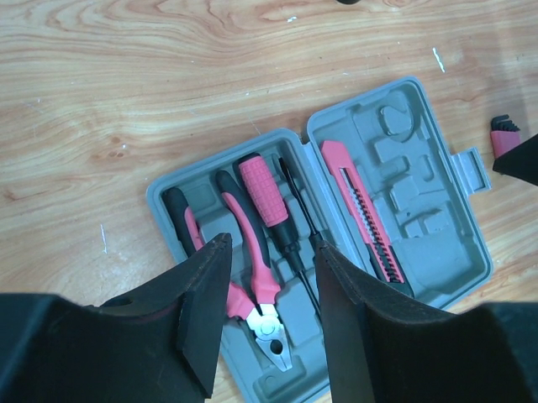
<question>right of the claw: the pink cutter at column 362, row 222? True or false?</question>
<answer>true</answer>
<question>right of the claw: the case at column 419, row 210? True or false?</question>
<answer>true</answer>
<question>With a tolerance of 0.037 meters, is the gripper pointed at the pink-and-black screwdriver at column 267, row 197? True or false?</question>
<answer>false</answer>
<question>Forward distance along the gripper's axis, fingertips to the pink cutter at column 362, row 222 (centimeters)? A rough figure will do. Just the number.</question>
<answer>9</answer>
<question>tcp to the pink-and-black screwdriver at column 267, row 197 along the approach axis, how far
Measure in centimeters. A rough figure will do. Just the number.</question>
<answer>8</answer>
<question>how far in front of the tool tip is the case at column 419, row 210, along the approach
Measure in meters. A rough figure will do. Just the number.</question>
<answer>0.11</answer>
